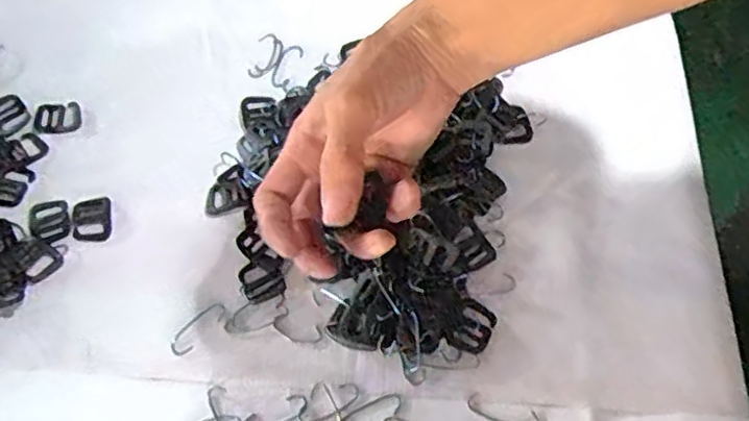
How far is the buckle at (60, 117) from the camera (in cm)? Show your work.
Edges: (33, 121), (82, 117)
Physical size ~ 3.6 cm
Size in the image = sqrt((82 - 33)**2 + (121 - 117)**2) = 49 px
Focal length ~ 680 px
Distance = focal length * physical size / size in the image = 680 * 3.6 / 49 = 50.0 cm
